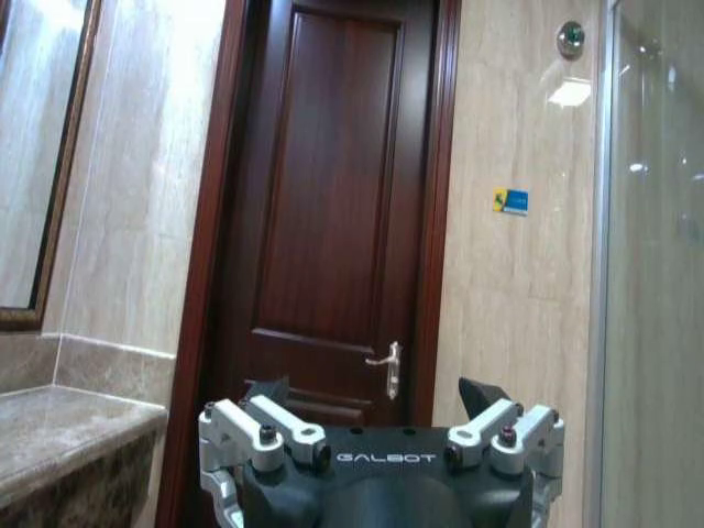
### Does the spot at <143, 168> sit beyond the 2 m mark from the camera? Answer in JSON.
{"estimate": false}

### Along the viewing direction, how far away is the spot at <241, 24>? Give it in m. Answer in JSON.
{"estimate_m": 1.28}

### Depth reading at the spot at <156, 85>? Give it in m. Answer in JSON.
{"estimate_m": 1.28}

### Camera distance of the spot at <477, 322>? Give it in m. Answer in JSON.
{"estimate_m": 1.20}

